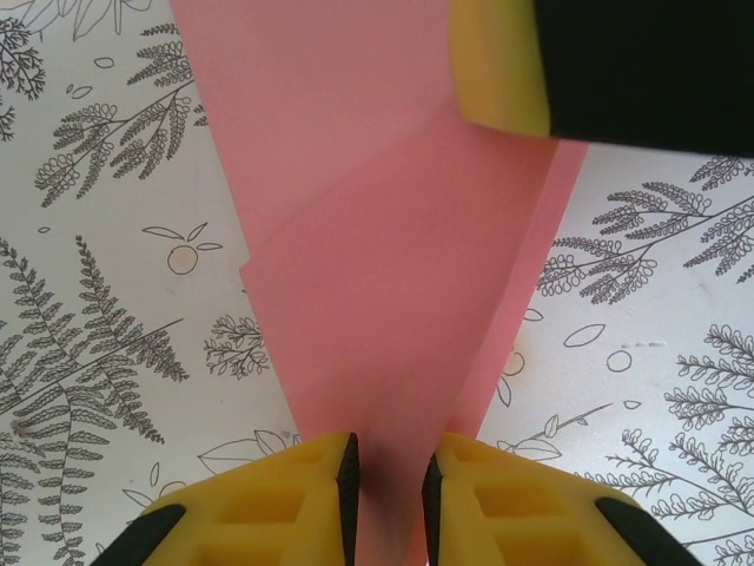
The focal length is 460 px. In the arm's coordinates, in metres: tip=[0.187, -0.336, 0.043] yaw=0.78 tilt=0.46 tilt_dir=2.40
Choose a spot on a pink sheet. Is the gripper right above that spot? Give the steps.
Pink sheet: at (398, 244)
Where the gripper would land: (391, 416)
Offset right in the image: about 0.003 m
Offset up in the image: about 0.045 m
Image right, in the arm's axes = (cos(yaw), sin(yaw)) = (cos(0.78), sin(0.78)) = (0.711, 0.703)
Image up, in the arm's axes = (-sin(yaw), cos(yaw)) = (-0.703, 0.711)
Move = offset right * image right + offset up * image up = 0.003 * (0.711, 0.703) + 0.045 * (-0.703, 0.711) = (-0.030, 0.034) m
Goal = tip + move = (0.187, -0.336) + (-0.030, 0.034) = (0.157, -0.302) m
Distance to move = sqrt((-0.030)^2 + 0.034^2) = 0.045 m
Lined up (within 0.02 m)? 0.045 >= 0.02, so no
